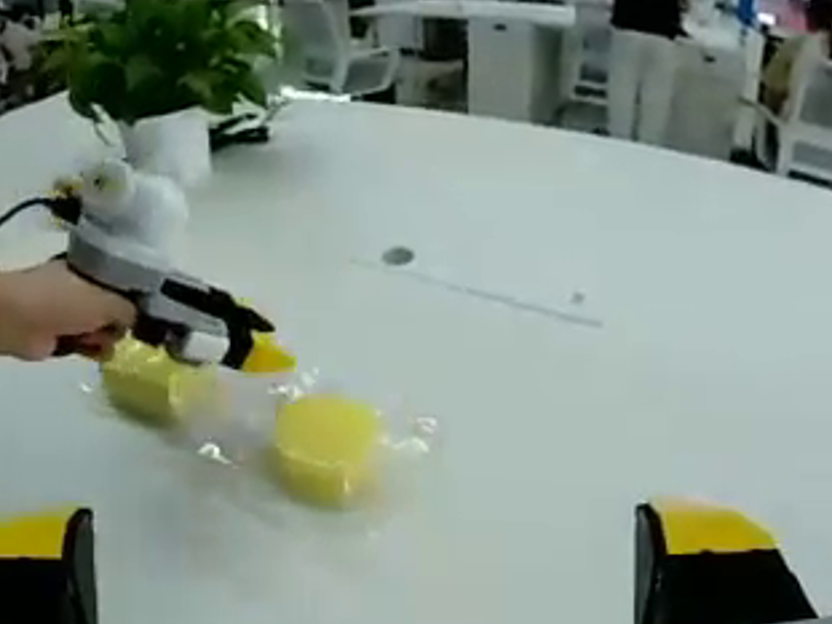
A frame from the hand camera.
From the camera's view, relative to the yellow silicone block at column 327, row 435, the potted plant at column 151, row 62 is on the left.
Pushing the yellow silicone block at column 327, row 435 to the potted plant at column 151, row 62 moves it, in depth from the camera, farther
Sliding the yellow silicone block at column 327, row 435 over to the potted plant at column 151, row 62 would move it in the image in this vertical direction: up.
